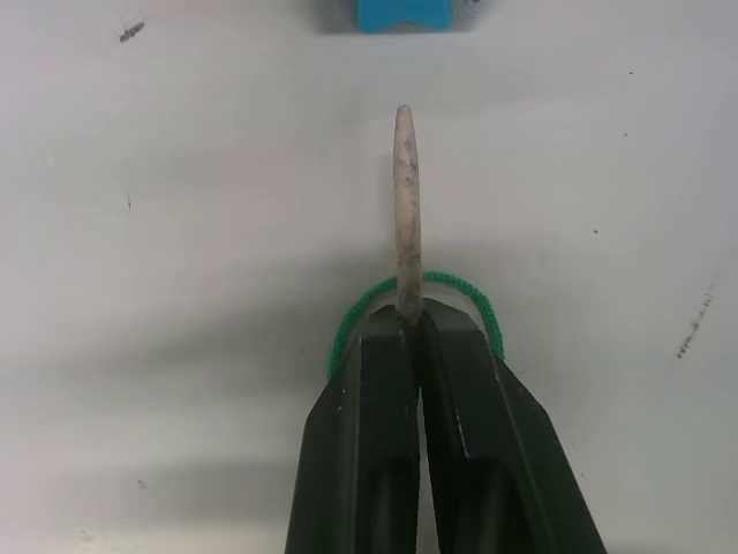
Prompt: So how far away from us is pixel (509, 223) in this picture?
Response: Approx. 4.3 inches

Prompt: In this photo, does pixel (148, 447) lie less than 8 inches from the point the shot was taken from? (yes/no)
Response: Yes

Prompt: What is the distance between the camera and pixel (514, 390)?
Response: Approx. 2.7 inches

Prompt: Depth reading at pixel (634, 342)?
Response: Approx. 4.2 inches

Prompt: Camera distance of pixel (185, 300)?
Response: Approx. 4.5 inches

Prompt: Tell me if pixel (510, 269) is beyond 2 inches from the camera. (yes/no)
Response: Yes

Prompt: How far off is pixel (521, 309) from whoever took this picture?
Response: Approx. 4.2 inches

